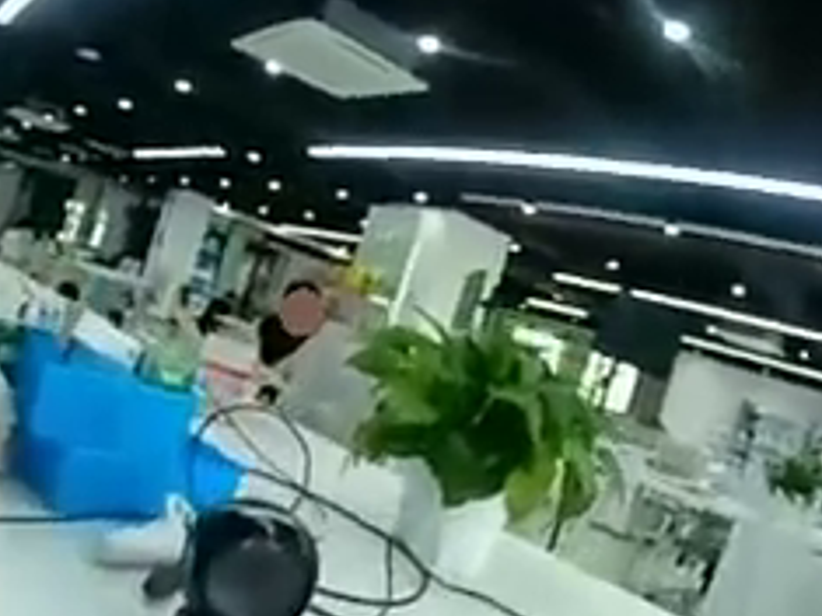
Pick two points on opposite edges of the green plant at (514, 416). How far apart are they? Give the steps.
Real span ≈ 27.4 cm
Edge pixels: (372, 416), (599, 416)
Span in the image = 599 - 372 = 227 px
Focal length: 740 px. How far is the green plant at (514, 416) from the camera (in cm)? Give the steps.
Distance from the camera = focal length * real span / span in the image = 740 * 27.4 / 227 = 89.3 cm
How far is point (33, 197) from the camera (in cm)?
526.2
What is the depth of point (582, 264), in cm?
523.6
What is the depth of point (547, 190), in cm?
495.6
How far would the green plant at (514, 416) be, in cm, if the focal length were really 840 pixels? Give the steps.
Distance from the camera = focal length * real span / span in the image = 840 * 27.4 / 227 = 101.4 cm
